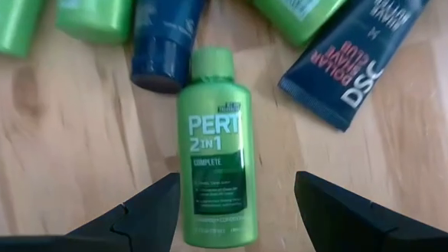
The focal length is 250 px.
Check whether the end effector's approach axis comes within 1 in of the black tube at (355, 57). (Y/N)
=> N.
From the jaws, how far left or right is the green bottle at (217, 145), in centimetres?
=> Left: 1.1 cm.
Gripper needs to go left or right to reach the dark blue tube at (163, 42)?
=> Left.
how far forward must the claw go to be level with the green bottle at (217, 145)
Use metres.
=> 0.010 m.
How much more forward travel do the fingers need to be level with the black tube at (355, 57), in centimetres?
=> 3.3 cm.
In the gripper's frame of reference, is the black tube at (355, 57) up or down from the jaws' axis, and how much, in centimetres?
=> Up: 5.0 cm.
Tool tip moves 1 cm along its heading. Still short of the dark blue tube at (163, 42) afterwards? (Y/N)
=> Y.
